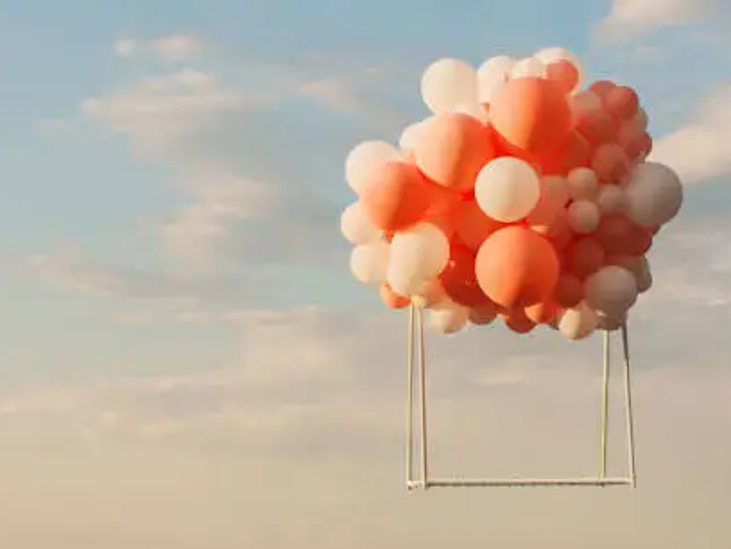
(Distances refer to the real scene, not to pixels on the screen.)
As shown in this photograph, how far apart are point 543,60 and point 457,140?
4.55ft

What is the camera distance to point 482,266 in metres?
11.8

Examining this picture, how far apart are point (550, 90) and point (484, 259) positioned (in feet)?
4.03

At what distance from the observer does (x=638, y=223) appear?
483 inches

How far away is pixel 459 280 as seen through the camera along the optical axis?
12556 millimetres

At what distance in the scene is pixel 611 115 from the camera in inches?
490

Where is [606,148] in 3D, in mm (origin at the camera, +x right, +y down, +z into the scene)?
(1716, -899, 12311)

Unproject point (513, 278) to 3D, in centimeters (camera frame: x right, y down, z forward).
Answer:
(99, 3, 1162)

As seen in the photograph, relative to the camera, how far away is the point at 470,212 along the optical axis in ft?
40.0

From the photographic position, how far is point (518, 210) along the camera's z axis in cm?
1161

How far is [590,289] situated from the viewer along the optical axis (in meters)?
12.4

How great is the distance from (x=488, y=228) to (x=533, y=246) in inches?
22.7

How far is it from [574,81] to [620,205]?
102 cm

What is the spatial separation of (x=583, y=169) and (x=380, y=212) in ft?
4.81

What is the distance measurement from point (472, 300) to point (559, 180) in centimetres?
118

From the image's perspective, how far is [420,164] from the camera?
12.0m

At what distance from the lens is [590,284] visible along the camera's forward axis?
12.4 m

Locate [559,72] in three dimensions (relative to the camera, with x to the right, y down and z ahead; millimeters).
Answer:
(1404, -1456, 12494)
